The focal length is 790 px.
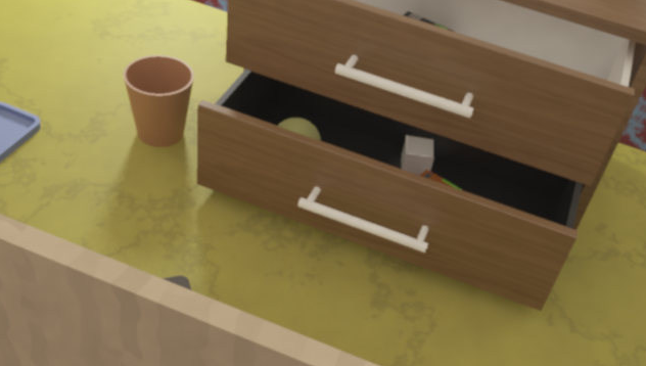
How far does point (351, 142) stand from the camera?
1122 mm

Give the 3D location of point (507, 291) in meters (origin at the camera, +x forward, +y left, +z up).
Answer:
(0.934, -0.221, -0.131)

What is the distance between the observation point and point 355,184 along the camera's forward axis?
0.920m

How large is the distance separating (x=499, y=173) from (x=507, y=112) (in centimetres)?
23.8

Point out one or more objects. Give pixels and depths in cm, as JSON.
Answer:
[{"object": "cup", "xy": [158, 109], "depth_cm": 103.8}, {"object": "cube", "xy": [417, 154], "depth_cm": 105.8}]

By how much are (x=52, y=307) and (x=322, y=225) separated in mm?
425

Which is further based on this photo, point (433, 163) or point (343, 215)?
point (433, 163)

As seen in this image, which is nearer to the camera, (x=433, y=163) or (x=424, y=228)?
(x=424, y=228)

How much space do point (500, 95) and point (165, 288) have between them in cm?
45.5

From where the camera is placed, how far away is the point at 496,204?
0.868m

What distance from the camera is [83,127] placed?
3.631 feet

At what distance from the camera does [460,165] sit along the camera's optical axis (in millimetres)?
1108

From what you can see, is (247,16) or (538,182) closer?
(247,16)

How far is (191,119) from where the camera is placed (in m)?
1.147

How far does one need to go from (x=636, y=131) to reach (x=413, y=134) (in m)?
0.639

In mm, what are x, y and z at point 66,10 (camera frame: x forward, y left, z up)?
(1314, 421, 283)

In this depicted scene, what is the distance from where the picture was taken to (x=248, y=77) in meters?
1.043

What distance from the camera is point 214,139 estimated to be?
3.159 ft
